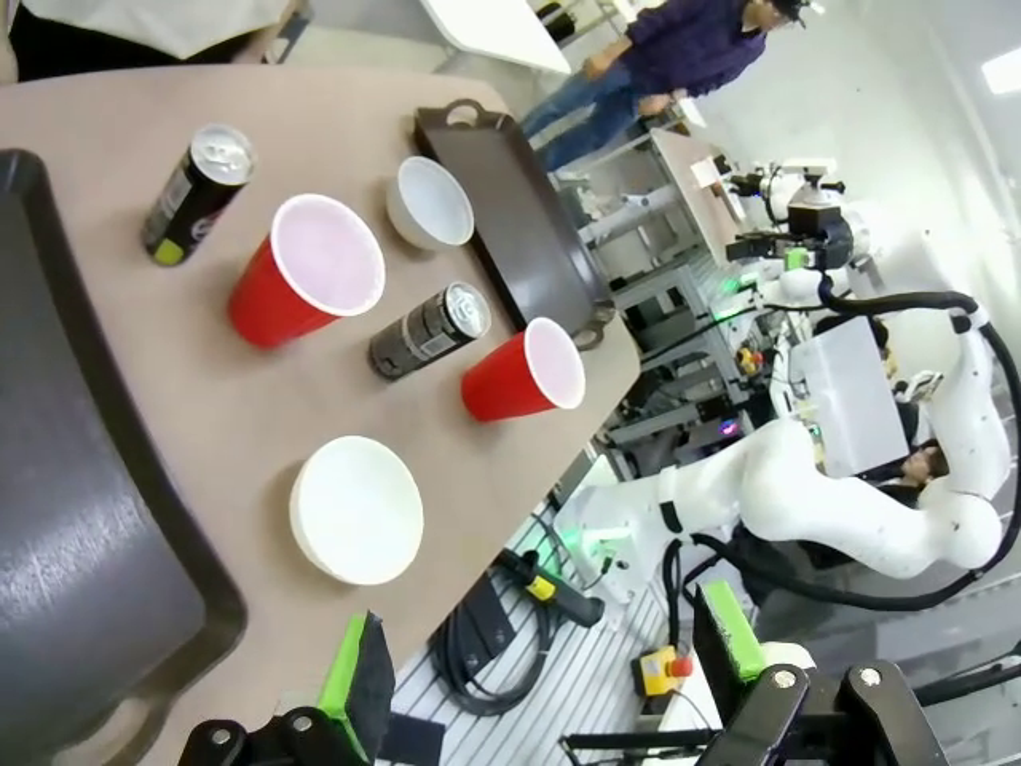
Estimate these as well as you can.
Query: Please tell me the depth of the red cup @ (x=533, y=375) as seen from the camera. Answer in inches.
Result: 21.3 inches.
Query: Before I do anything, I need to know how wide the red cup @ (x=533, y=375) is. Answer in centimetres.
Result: 7.8 centimetres.
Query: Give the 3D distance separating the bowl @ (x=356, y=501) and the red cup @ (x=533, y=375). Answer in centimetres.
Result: 20.9 centimetres.
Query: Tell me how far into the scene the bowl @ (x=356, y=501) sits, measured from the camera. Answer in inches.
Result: 16.4 inches.
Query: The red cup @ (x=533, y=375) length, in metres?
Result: 0.127 metres.
